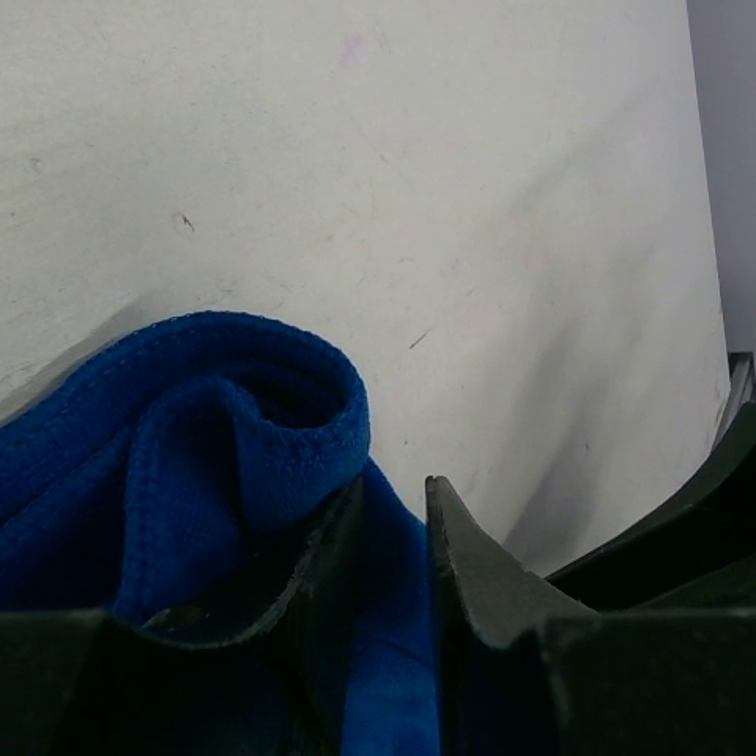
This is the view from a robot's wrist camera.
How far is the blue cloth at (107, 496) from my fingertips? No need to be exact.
64 millimetres
